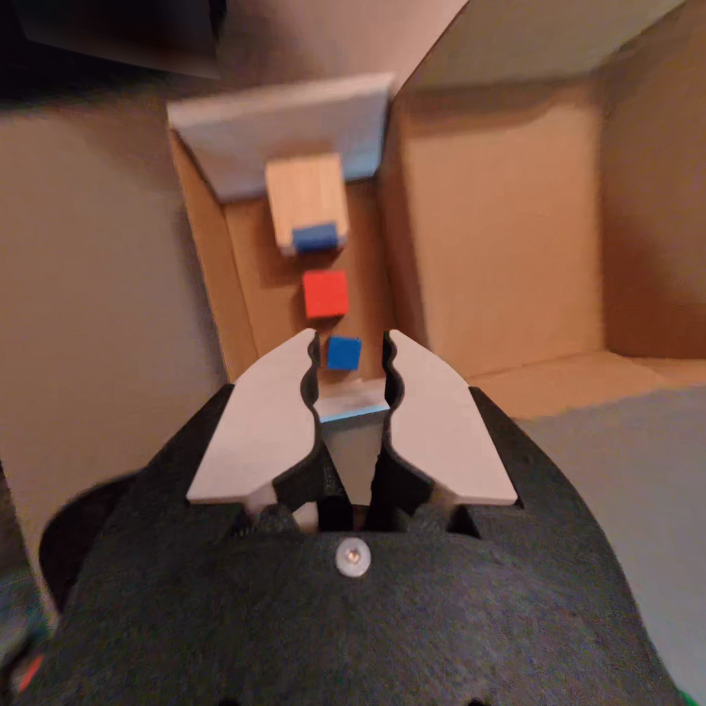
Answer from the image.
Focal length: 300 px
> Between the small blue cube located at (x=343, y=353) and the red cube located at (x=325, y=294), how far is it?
Measured in 3D, the distance from the red cube located at (x=325, y=294) to the small blue cube located at (x=343, y=353) is 3.9 cm.
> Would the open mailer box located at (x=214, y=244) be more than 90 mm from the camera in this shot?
yes
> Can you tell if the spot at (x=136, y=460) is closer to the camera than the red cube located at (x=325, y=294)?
no
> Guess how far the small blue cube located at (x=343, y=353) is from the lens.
The distance between the lens and the small blue cube located at (x=343, y=353) is 18.9 cm.
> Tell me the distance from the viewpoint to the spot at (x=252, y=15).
The estimated depth of the spot at (x=252, y=15) from the camera is 17.6 cm.
